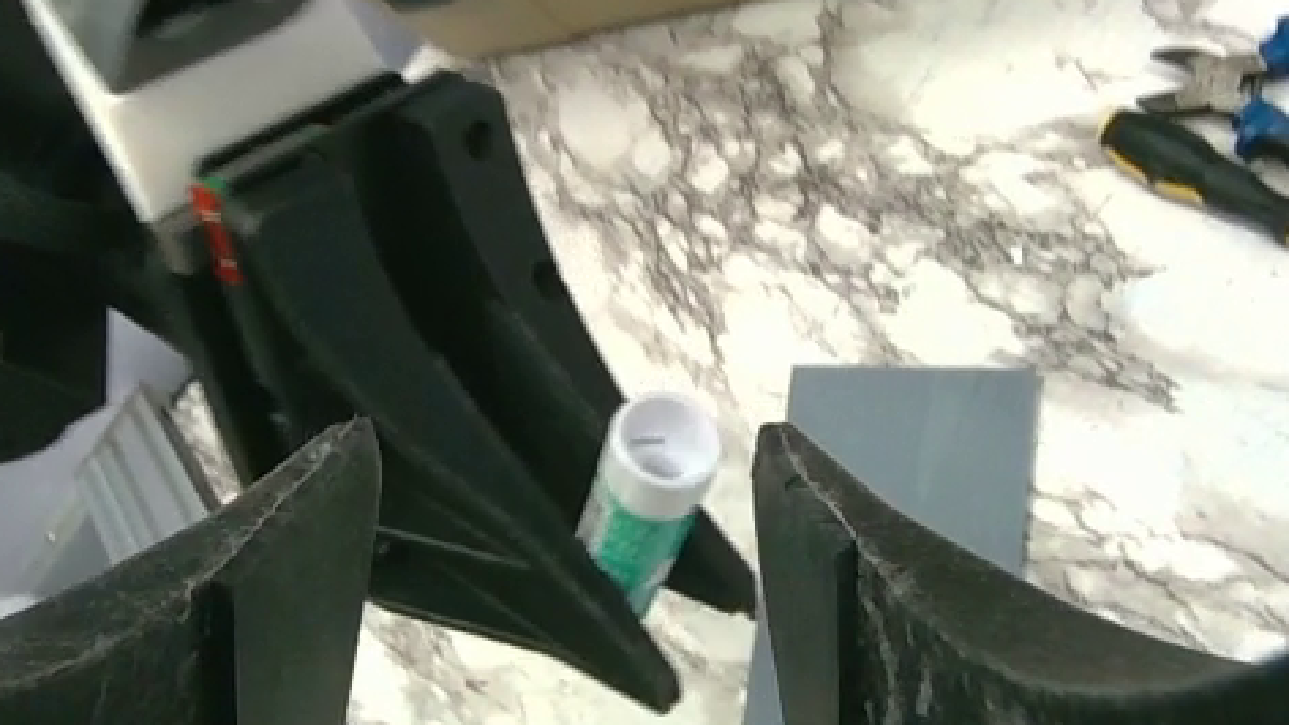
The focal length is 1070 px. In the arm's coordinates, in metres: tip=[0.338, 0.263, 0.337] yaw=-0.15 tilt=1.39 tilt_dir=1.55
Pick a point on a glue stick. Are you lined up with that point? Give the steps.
Glue stick: pixel (660, 448)
Where the gripper would land if lowered vertically: (1087, 696)
Gap right in the image ≈ -0.008 m
Gap up in the image ≈ 0.012 m
Image right, in the arm's axes = (cos(yaw), sin(yaw)) = (cos(-0.15), sin(-0.15)) = (0.989, -0.149)
Image up, in the arm's axes = (-sin(yaw), cos(yaw)) = (0.149, 0.989)
Move = gap right × image right + gap up × image up = -0.008 × (0.989, -0.149) + 0.012 × (0.149, 0.989) = (-0.006, 0.013) m
Goal = tip + move = (0.338, 0.263) + (-0.006, 0.013) = (0.332, 0.276) m
Length of the move = √((-0.006)² + 0.013²) = 0.014 m
Lined up (within 0.02 m)? 0.014 < 0.02, so yes
